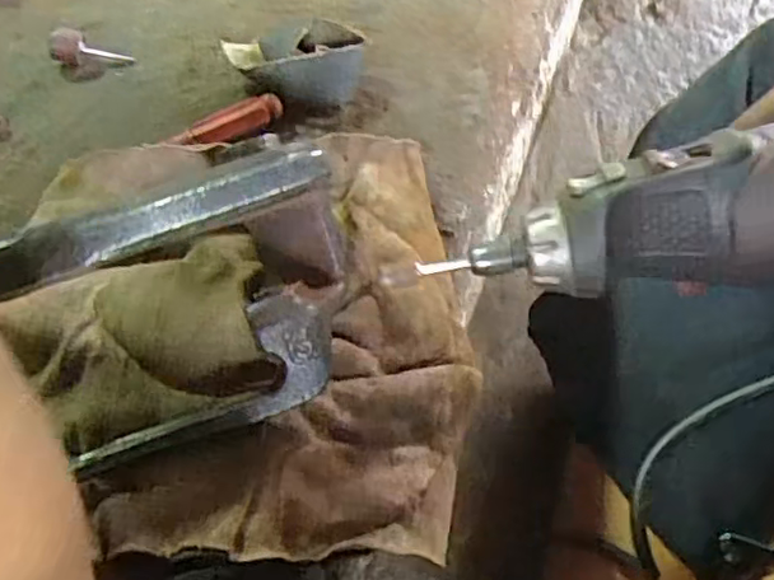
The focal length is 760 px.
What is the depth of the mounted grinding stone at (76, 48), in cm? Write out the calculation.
Endpoints: (57, 27), (132, 64)
Real span ≈ 3.8 cm
Apparent span = √((132 − 57)² + (64 − 27)²) = 84 px
Depth = focal length × real span / apparent span = 760 × 3.8 / 84 = 34.4 cm
